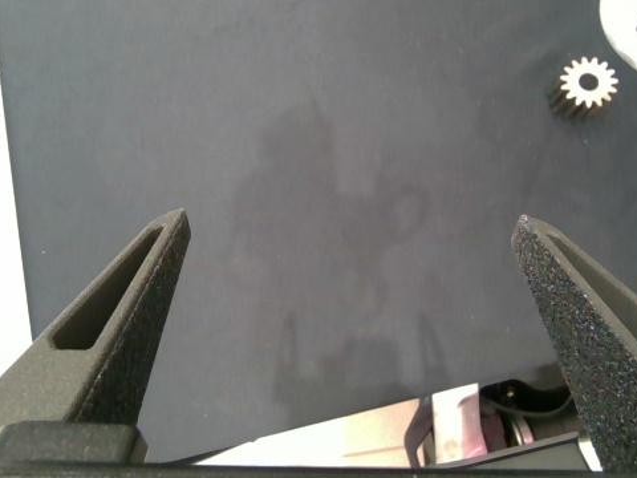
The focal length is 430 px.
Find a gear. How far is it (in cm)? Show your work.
Position in the image: (585, 88)
Edges: (560, 77), (608, 101)
Size in pixels = √((608 − 560)² + (101 − 77)²) = 54 px
Actual size ≈ 4.1 cm
Depth = focal length × actual size ÷ size in pixels = 430 × 4.1 ÷ 54 = 32.6 cm
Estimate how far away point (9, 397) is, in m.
0.07
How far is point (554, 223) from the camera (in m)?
0.34
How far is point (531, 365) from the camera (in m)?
0.32
